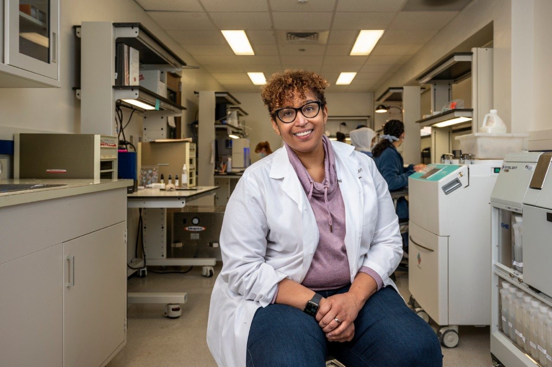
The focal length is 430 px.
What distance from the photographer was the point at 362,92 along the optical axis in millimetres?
9539

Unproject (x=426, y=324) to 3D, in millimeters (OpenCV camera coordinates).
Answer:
(432, 405, 1229)

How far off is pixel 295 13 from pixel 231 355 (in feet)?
13.1

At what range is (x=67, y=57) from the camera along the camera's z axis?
2.99 m

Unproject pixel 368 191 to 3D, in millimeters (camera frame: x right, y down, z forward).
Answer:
(310, 27, 1426)

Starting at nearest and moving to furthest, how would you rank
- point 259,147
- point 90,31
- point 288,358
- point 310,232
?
point 288,358 → point 310,232 → point 90,31 → point 259,147

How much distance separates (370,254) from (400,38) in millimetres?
4622

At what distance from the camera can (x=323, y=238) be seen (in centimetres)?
136

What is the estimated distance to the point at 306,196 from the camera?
1383 millimetres

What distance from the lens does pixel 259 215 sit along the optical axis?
1.34 metres

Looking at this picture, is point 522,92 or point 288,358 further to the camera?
point 522,92

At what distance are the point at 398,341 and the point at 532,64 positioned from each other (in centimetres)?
318

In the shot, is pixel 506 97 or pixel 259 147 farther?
pixel 259 147

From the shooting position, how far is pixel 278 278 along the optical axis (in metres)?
1.29

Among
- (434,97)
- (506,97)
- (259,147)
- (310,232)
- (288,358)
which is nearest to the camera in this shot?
(288,358)

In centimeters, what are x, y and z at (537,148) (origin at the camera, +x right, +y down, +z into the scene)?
(198, -26, 323)

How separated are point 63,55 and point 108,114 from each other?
0.52 meters

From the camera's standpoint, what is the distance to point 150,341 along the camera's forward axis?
2.50 m

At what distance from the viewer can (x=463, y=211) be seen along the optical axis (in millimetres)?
2381

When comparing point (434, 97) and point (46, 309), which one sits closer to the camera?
point (46, 309)

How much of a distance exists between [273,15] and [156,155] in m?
1.97

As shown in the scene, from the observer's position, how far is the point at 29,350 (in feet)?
4.48

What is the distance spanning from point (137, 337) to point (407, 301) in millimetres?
1883
